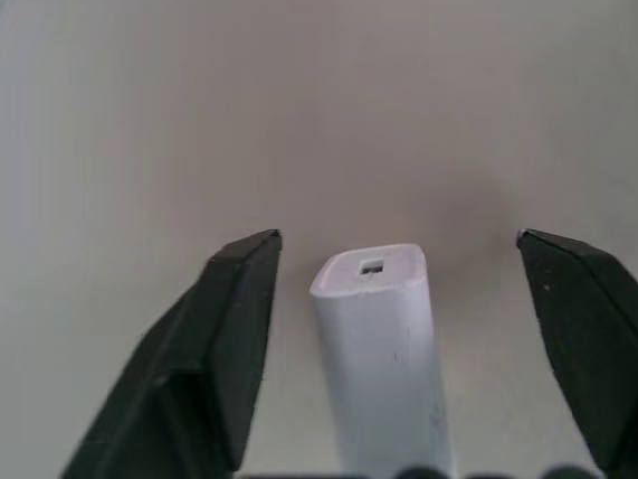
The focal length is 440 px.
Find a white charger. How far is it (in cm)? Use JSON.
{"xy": [371, 291], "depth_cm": 9.2}
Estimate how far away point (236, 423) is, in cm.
6.8
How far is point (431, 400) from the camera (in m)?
0.094
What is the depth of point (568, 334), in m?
0.081
